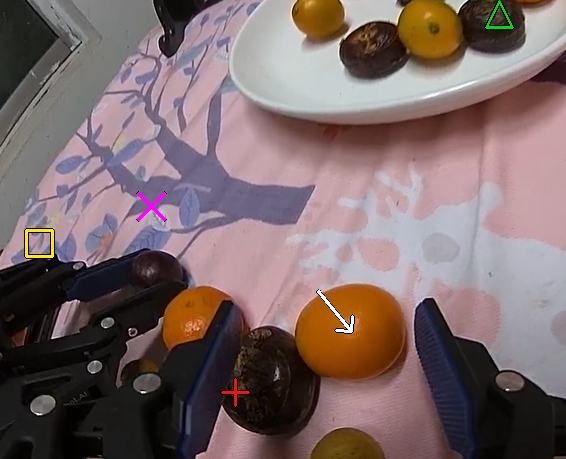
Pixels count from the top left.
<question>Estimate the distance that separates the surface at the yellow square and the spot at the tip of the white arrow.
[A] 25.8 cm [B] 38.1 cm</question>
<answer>B</answer>
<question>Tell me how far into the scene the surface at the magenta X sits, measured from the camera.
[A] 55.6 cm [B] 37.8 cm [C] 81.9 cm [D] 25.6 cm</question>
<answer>D</answer>
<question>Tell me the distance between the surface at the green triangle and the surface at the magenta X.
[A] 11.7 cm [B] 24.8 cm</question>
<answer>B</answer>
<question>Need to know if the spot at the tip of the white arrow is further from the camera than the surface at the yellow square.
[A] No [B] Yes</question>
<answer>A</answer>
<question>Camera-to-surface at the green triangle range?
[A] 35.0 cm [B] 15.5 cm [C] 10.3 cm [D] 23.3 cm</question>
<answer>B</answer>
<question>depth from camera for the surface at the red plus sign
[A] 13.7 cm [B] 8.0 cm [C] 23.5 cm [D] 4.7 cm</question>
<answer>A</answer>
